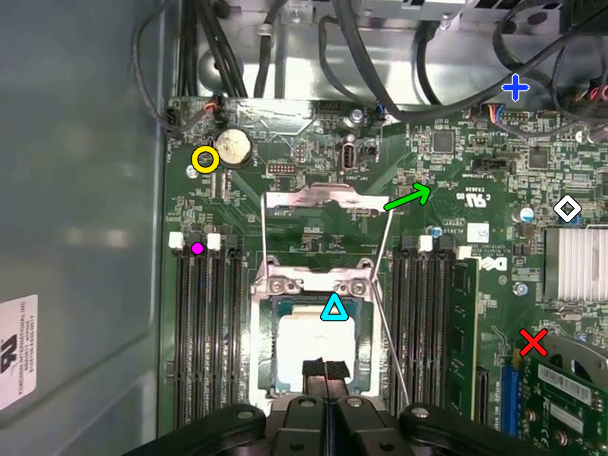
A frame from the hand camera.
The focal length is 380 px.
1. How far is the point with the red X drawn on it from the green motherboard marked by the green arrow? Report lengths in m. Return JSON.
{"result_m": 0.111}
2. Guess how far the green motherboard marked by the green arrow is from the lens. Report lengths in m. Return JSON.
{"result_m": 0.223}
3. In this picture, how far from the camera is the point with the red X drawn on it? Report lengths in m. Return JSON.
{"result_m": 0.223}
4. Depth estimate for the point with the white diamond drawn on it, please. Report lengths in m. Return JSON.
{"result_m": 0.224}
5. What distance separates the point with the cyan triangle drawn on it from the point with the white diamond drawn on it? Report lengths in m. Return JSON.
{"result_m": 0.153}
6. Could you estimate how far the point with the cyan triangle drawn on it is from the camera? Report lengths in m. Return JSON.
{"result_m": 0.215}
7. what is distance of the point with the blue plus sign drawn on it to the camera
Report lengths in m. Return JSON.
{"result_m": 0.236}
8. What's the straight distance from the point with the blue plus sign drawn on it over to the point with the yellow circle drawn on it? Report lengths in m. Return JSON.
{"result_m": 0.199}
